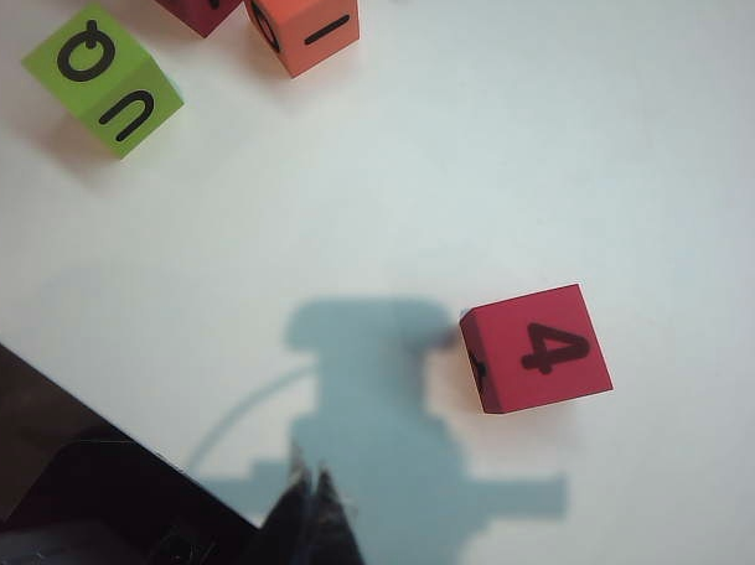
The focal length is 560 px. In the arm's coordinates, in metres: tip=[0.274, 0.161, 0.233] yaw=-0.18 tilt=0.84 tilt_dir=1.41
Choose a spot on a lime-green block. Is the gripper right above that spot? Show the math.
Lime-green block: at (144, 99)
Spot straight below the gripper: (360, 450)
Error right in the image ≈ -0.123 m
Error up in the image ≈ 0.186 m
Image right, in the arm's axes = (cos(yaw), sin(yaw)) = (cos(-0.18), sin(-0.18)) = (0.984, -0.179)
Image up, in the arm's axes = (-sin(yaw), cos(yaw)) = (0.179, 0.984)
Move = error right · image right + error up · image up = -0.123 · (0.984, -0.179) + 0.186 · (0.179, 0.984) = (-0.088, 0.205) m
New position = tip + move = (0.274, 0.161) + (-0.088, 0.205) = (0.186, 0.366) m
Length of the move = √((-0.088)² + 0.205²) = 0.223 m
Lined up (within 0.02 m)? 0.223 ≥ 0.02, so no
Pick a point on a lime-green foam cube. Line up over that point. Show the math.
Lime-green foam cube: at (98, 70)
Spot straight below the gripper: (360, 450)
Error right in the image ≈ -0.139 m
Error up in the image ≈ 0.189 m
Image right, in the arm's axes = (cos(yaw), sin(yaw)) = (cos(-0.18), sin(-0.18)) = (0.984, -0.179)
Image up, in the arm's axes = (-sin(yaw), cos(yaw)) = (0.179, 0.984)
Move = error right · image right + error up · image up = -0.139 · (0.984, -0.179) + 0.189 · (0.179, 0.984) = (-0.103, 0.211) m
New position = tip + move = (0.274, 0.161) + (-0.103, 0.211) = (0.171, 0.372) m
Length of the move = √((-0.103)² + 0.211²) = 0.235 m
Lined up before moving (within 0.02 m)? 0.235 ≥ 0.02, so no
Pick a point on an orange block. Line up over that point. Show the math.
Orange block: at (304, 10)
Spot straight below the gripper: (360, 450)
Error right in the image ≈ -0.032 m
Error up in the image ≈ 0.224 m
Image right, in the arm's axes = (cos(yaw), sin(yaw)) = (cos(-0.18), sin(-0.18)) = (0.984, -0.179)
Image up, in the arm's axes = (-sin(yaw), cos(yaw)) = (0.179, 0.984)
Move = error right · image right + error up · image up = -0.032 · (0.984, -0.179) + 0.224 · (0.179, 0.984) = (0.009, 0.226) m
New position = tip + move = (0.274, 0.161) + (0.009, 0.226) = (0.283, 0.387) m
Length of the move = √(0.009² + 0.226²) = 0.226 m
Lined up before moving (within 0.02 m)? 0.226 ≥ 0.02, so no
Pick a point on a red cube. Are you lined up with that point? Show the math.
Red cube: at (533, 348)
Spot straight below the gripper: (360, 450)
Error right in the image ≈ 0.080 m
Error up in the image ≈ 0.047 m
Image right, in the arm's axes = (cos(yaw), sin(yaw)) = (cos(-0.18), sin(-0.18)) = (0.984, -0.179)
Image up, in the arm's axes = (-sin(yaw), cos(yaw)) = (0.179, 0.984)
Move = error right · image right + error up · image up = 0.080 · (0.984, -0.179) + 0.047 · (0.179, 0.984) = (0.087, 0.032) m
New position = tip + move = (0.274, 0.161) + (0.087, 0.032) = (0.361, 0.193) m
Length of the move = √(0.087² + 0.032²) = 0.093 m
Lined up (within 0.02 m)? 0.093 ≥ 0.02, so no
